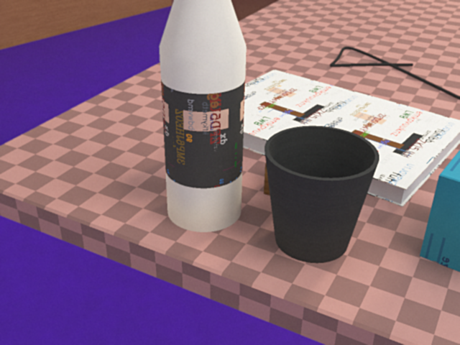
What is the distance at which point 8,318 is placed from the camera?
5.195 ft

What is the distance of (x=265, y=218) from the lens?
451mm

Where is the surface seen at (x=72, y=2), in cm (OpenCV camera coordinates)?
(-107.4, -115.8, 382.0)

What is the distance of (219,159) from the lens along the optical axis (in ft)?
1.325

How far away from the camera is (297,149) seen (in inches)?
16.67

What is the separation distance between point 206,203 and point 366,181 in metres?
0.120

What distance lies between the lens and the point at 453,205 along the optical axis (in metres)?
0.379

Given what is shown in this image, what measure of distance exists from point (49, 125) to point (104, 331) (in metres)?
1.085

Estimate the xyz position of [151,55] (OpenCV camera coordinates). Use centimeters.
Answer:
(-49.0, -72.7, 349.0)

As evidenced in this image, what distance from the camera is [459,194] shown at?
1.223 ft

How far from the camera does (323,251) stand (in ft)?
1.302

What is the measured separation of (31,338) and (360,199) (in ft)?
4.501

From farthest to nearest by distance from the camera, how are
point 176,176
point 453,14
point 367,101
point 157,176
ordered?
point 453,14 → point 367,101 → point 157,176 → point 176,176

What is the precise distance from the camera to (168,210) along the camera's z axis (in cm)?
44.8

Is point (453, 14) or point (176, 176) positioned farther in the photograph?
point (453, 14)

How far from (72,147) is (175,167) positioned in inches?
6.97

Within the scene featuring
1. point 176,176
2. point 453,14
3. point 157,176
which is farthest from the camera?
point 453,14

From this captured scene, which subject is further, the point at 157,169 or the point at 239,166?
the point at 157,169

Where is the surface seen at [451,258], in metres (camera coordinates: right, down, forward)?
(0.156, 0.061, 0.397)

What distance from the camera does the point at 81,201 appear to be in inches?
18.40

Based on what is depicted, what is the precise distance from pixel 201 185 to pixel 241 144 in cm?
4.3

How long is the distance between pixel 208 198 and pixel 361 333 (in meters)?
0.144

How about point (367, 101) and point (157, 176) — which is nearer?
point (157, 176)
